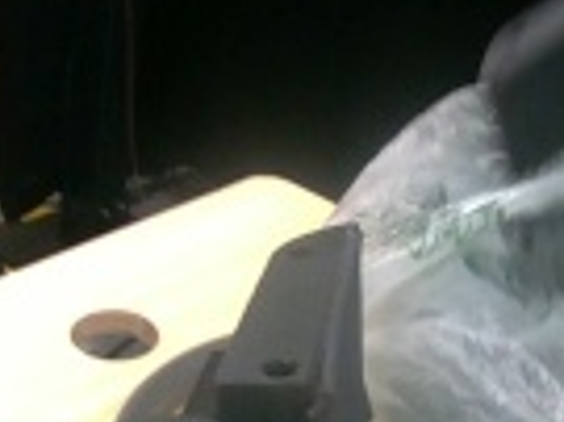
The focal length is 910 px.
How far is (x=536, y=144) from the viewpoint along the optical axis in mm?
161

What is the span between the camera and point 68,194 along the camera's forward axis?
67.76 inches

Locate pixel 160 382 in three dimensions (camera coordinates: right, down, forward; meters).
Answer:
(-0.062, 0.091, 0.490)

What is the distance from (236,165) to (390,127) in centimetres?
35.1

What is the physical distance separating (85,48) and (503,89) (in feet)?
4.911

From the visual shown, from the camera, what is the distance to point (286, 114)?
158.5 cm

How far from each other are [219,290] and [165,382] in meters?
0.122

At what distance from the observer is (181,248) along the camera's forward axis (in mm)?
645

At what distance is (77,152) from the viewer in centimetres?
168.5

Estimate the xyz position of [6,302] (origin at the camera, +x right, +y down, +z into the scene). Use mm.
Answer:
(-158, 54, 559)

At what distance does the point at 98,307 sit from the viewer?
56.8cm

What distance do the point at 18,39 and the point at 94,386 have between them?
1126 mm

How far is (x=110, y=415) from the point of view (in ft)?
1.597

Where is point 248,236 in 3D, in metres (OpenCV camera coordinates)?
(-0.022, 0.019, 0.674)

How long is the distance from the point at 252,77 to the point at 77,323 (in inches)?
43.31

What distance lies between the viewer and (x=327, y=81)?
1.512 m

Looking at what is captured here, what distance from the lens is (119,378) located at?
514 millimetres
